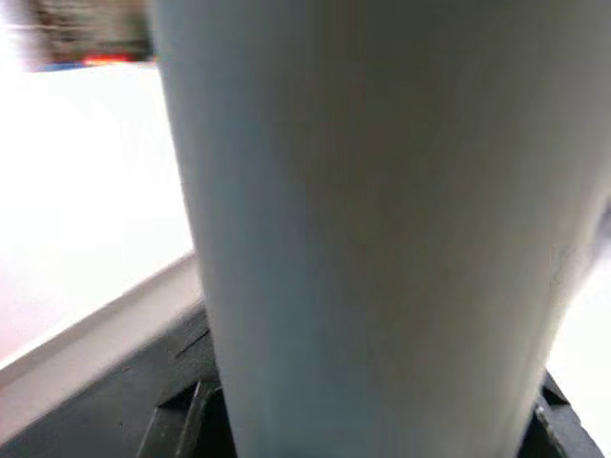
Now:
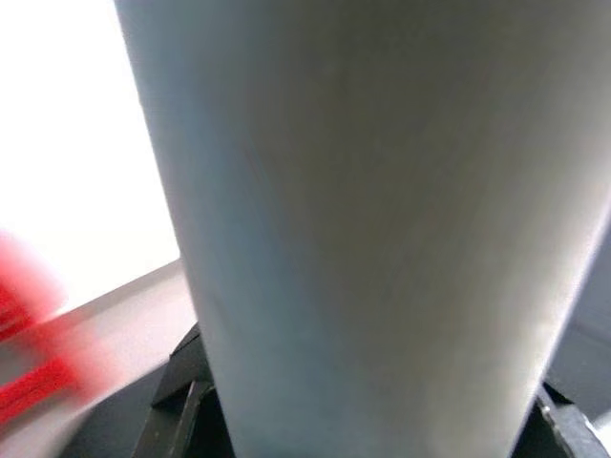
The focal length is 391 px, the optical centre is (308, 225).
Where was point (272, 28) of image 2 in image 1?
out of view
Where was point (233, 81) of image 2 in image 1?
out of view
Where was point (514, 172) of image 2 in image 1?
out of view
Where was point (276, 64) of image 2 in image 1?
out of view
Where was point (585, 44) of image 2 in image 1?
out of view
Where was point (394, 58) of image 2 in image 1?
out of view
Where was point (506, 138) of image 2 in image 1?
out of view
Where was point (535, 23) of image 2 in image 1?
out of view
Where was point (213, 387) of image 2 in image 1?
on the gripper
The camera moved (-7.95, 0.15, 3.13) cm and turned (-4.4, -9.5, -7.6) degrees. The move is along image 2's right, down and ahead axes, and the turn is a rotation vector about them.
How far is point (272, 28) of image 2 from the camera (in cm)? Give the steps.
In image 1: out of view, so can't triangulate
Depth ~ 3.5 cm
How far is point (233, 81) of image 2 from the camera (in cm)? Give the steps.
In image 1: out of view, so can't triangulate
Depth ~ 3.8 cm
